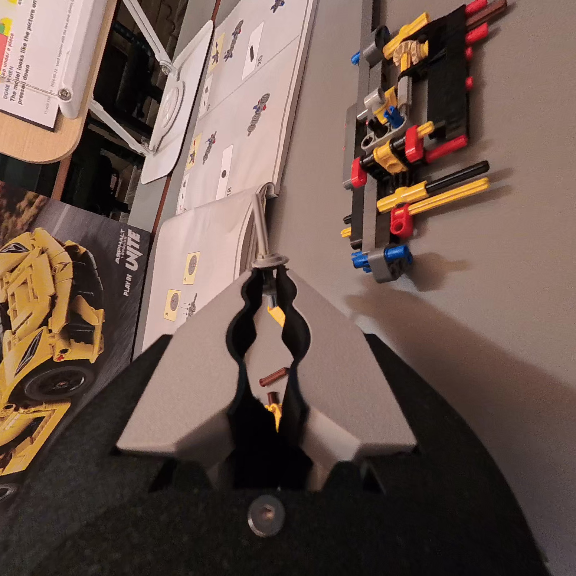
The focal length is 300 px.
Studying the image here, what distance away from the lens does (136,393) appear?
0.07m

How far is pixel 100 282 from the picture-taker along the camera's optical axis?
1.221ft

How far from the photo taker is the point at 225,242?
24.1cm

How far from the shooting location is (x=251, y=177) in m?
0.26

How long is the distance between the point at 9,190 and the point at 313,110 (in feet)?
1.13

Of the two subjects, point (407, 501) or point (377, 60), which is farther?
point (377, 60)

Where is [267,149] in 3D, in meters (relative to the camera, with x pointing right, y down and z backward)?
(-0.019, -0.113, -0.256)

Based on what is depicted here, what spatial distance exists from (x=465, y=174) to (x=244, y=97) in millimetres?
255

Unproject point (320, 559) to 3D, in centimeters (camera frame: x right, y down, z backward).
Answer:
(0.5, 4.1, -4.2)

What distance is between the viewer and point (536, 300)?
0.369ft

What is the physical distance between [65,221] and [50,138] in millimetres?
90

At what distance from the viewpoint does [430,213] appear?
14.9 centimetres

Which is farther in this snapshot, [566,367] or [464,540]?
[566,367]

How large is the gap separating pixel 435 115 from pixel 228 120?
23.9cm

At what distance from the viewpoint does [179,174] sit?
414 millimetres

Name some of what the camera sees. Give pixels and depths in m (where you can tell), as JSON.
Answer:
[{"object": "half-built lego chassis", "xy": [413, 125]}, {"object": "thin grey axle", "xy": [260, 221], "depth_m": 0.140}, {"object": "small grey disc", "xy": [270, 259], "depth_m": 0.141}, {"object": "small brown pin", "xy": [273, 376], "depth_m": 0.187}, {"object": "grey worktop", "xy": [533, 298], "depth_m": 0.113}, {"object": "open instruction booklet", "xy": [243, 105], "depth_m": 0.306}]

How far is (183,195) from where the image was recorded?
1.198 feet

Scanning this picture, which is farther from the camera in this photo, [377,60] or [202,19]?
[202,19]
